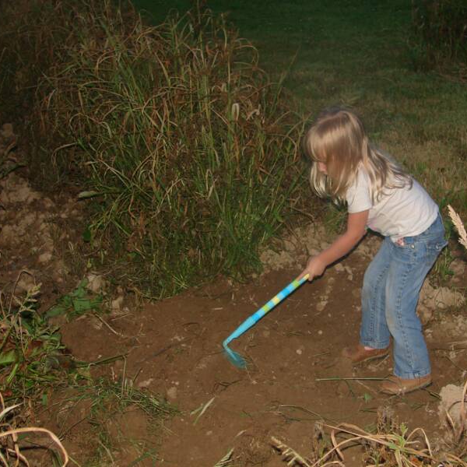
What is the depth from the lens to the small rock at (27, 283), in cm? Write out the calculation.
Edges: (16, 283), (35, 283)
Physical span parallel to the image plane ≈ 10.7 cm
Span in the image = 35 - 16 = 19 px
Focal length ≈ 650 px
Distance = focal length * physical span / span in the image = 650 * 10.7 / 19 = 366.1 cm
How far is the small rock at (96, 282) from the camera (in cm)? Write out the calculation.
Edges: (95, 272), (95, 293)
Physical span parallel to the image plane ≈ 11.2 cm
Span in the image = 293 - 272 = 21 px
Distance = focal length * physical span / span in the image = 650 * 11.2 / 21 = 346.7 cm
